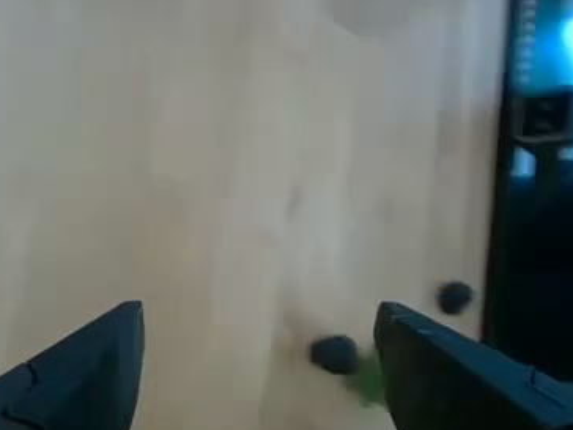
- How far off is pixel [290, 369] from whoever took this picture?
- About 29.5 centimetres.
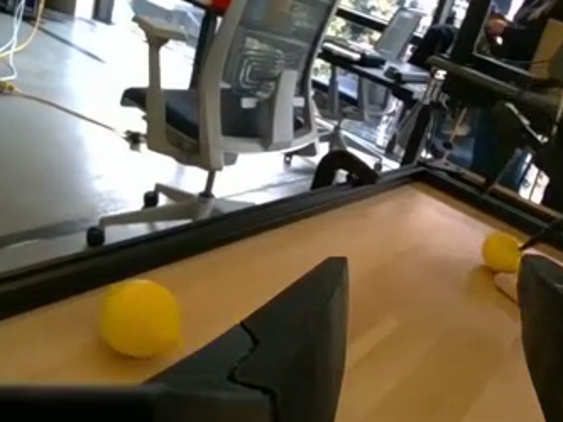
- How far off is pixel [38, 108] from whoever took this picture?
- About 305.0 centimetres.
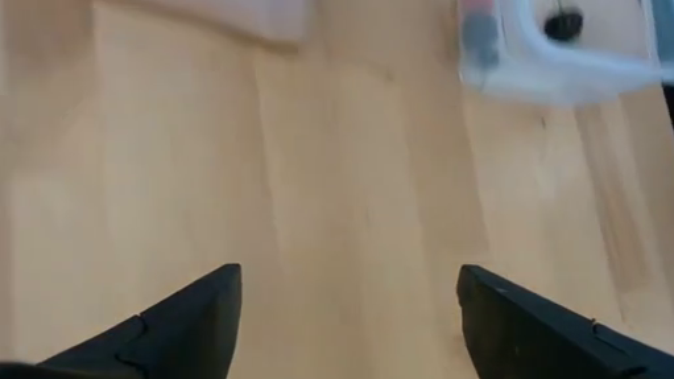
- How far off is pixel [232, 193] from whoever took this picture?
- About 25.5 centimetres.
